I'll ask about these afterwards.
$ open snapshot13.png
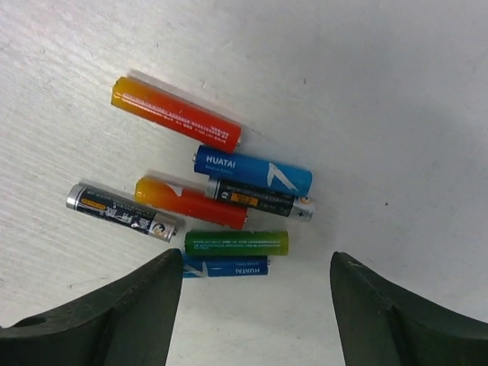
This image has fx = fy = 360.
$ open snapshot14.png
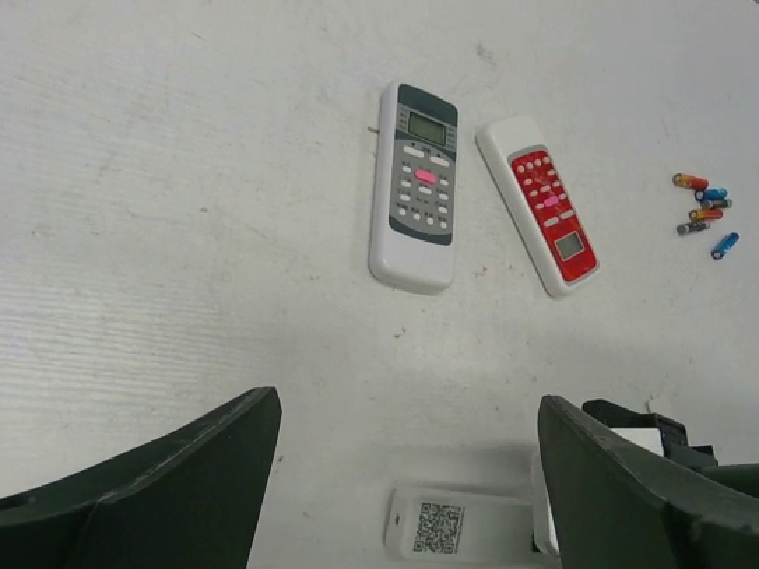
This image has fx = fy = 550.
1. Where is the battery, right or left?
right
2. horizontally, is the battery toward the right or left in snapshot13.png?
left
